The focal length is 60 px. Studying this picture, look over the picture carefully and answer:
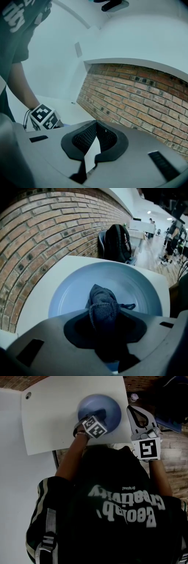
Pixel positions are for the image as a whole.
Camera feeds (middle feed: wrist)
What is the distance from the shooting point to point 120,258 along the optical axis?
616 millimetres

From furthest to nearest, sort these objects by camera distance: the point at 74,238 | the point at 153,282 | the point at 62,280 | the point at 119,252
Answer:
the point at 119,252
the point at 74,238
the point at 62,280
the point at 153,282

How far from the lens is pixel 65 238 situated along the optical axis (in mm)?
348

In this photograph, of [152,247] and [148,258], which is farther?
[152,247]

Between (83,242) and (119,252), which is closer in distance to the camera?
(83,242)

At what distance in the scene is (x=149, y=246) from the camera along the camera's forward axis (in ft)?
5.164

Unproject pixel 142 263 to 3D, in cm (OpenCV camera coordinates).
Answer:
(128.3, -53.3, 111.5)

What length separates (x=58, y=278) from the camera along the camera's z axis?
0.813 ft

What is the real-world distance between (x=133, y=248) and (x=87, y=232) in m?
1.392

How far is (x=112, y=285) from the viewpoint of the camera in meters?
0.150

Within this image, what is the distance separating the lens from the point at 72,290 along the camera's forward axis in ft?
0.560

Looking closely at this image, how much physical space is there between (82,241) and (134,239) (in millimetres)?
1301

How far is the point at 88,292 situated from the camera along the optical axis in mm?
159

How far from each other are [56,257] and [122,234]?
0.773 meters

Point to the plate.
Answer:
(135, 285)

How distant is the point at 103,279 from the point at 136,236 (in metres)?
1.520

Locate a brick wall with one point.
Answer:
(29,242)

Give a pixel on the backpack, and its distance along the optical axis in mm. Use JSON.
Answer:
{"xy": [117, 242], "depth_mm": 493}

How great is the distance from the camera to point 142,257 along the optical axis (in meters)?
1.225

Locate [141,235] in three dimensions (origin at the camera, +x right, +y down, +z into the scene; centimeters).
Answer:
(98.5, -106.4, 73.5)

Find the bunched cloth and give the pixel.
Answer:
(101, 304)
